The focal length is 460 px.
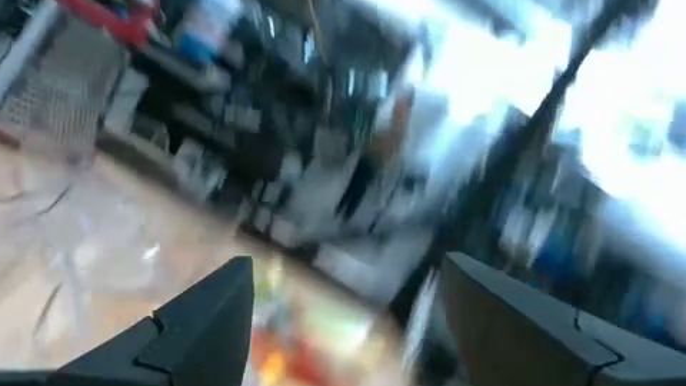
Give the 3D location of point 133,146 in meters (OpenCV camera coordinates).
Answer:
(-0.357, -0.079, 0.756)

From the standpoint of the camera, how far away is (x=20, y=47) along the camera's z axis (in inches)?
20.98

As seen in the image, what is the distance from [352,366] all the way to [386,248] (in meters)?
0.30

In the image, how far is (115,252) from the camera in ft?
1.57

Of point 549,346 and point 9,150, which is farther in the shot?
point 9,150

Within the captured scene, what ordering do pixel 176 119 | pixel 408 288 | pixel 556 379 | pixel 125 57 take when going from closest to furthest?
pixel 556 379, pixel 125 57, pixel 408 288, pixel 176 119

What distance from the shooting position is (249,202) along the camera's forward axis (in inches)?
32.20

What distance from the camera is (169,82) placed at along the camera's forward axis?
1.04 meters

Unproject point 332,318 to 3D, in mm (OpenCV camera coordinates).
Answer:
(-17, 183, 682)

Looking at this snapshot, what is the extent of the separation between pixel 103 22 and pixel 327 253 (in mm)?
519

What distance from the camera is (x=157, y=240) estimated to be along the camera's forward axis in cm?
56.2

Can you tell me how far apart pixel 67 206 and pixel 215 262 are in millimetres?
194

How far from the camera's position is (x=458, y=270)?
0.10m

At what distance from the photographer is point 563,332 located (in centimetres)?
6.9

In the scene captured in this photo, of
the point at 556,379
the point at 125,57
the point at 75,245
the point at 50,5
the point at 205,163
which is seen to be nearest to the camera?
the point at 556,379

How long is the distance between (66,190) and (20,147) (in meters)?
0.09

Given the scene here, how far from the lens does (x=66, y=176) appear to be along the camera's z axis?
0.56m

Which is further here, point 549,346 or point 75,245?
point 75,245

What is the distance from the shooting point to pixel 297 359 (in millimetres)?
520

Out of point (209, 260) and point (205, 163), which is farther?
point (205, 163)

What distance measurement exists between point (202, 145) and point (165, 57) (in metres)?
0.22

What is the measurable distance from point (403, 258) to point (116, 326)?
21.76 inches

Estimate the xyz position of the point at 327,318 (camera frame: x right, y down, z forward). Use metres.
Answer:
(-0.023, 0.182, 0.674)
